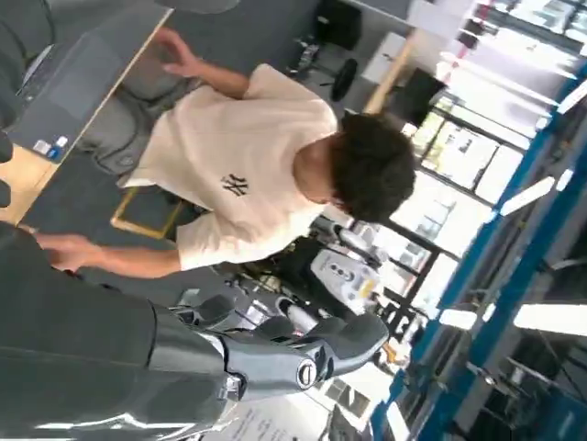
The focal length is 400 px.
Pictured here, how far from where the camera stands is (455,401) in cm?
373.1

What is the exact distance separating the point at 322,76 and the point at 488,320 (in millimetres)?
2844

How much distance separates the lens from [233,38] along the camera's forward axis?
7.483ft

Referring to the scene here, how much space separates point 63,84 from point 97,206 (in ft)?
5.17

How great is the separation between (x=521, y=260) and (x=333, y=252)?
2909 millimetres

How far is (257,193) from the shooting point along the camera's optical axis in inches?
38.98

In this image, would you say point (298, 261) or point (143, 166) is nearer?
point (143, 166)

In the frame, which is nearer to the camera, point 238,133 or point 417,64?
point 238,133

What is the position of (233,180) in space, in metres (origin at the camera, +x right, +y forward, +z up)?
(-0.152, 0.996, 0.100)

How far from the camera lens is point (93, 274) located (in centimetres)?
226.7

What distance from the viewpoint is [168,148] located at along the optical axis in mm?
1039

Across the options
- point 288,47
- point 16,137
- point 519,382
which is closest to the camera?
point 16,137

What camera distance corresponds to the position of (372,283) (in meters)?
2.07

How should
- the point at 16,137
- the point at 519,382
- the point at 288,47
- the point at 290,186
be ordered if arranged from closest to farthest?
the point at 16,137 < the point at 290,186 < the point at 519,382 < the point at 288,47

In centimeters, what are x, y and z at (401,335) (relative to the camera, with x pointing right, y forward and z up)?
(54.2, 201.2, -58.1)

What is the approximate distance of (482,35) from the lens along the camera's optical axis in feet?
19.36

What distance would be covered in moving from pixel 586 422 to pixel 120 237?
8.224 ft

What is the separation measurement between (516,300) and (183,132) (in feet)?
13.41

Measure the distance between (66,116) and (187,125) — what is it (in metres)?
0.44

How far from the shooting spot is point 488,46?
19.355 feet

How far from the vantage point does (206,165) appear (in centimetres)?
101.1

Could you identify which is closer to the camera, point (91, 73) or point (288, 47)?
point (91, 73)

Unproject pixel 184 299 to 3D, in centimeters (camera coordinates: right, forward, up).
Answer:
(-102.2, 368.5, -74.5)
